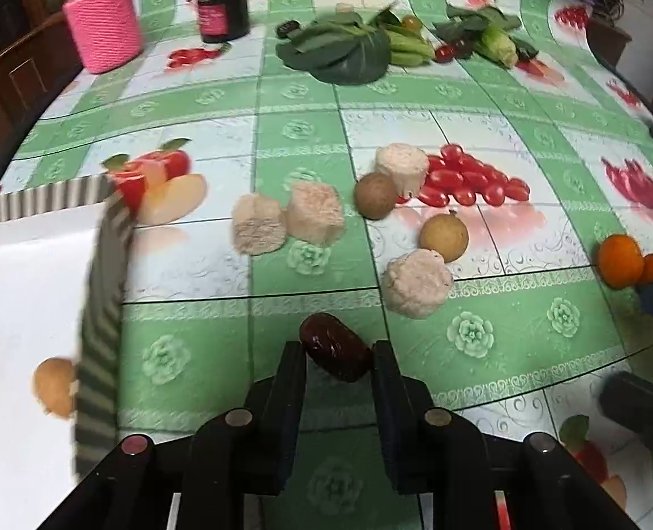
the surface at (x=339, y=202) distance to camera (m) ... 0.167
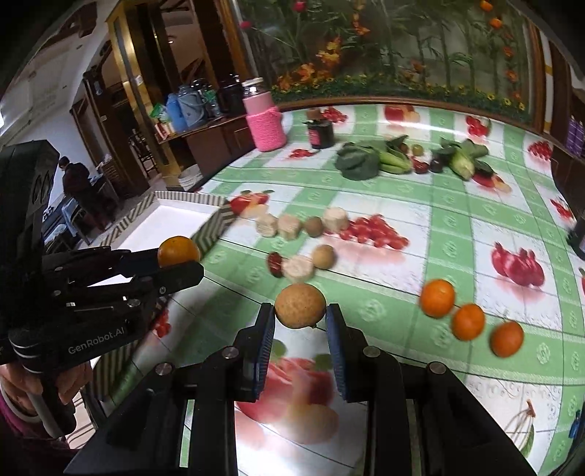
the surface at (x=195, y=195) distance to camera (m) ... 0.334
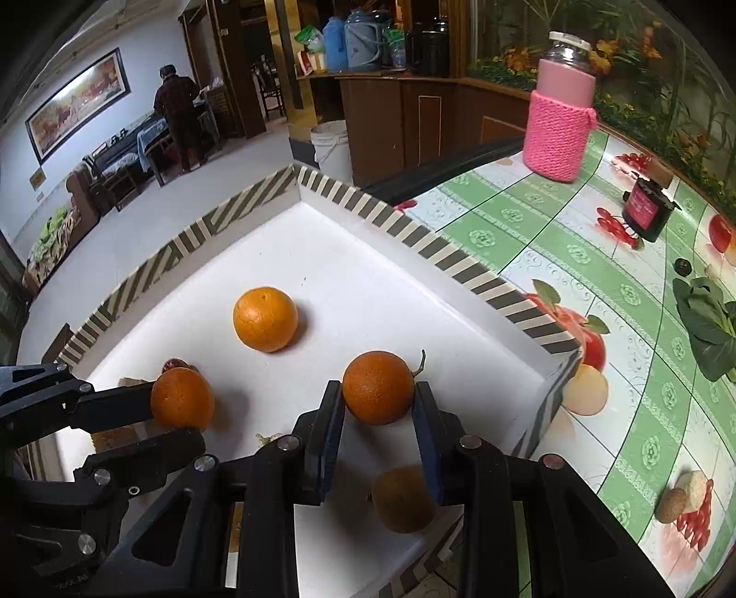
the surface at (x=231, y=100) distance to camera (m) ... 2.274
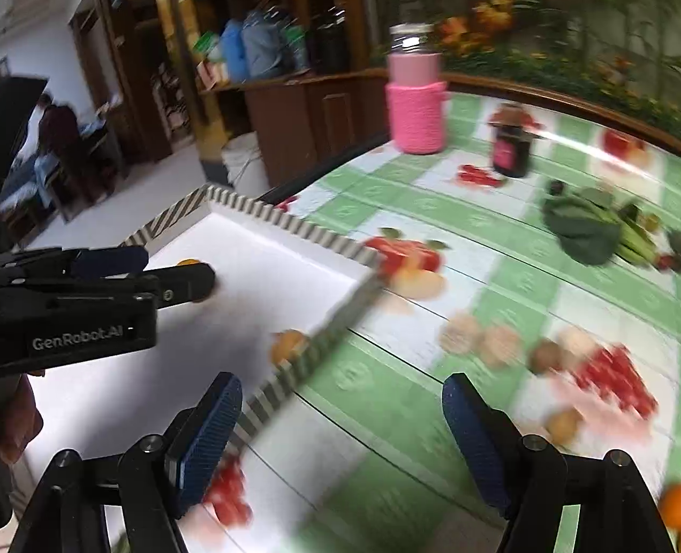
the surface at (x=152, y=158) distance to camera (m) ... 3.097
